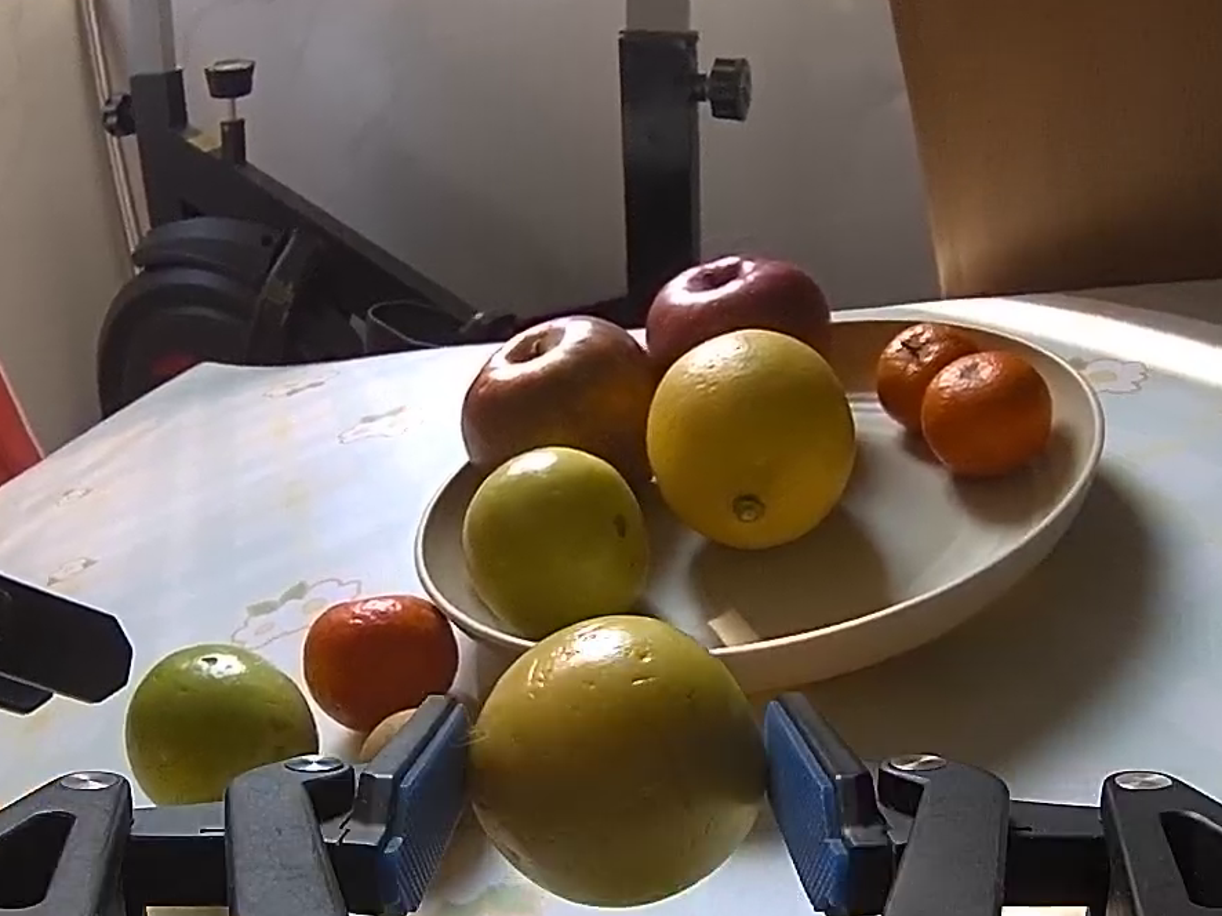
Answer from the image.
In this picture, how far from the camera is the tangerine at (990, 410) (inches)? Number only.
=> 10.6
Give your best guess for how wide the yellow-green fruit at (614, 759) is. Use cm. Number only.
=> 3.8
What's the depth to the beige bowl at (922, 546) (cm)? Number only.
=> 26.3
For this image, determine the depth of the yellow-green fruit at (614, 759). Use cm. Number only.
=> 12.1
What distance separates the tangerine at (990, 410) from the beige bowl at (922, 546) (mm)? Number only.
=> 43
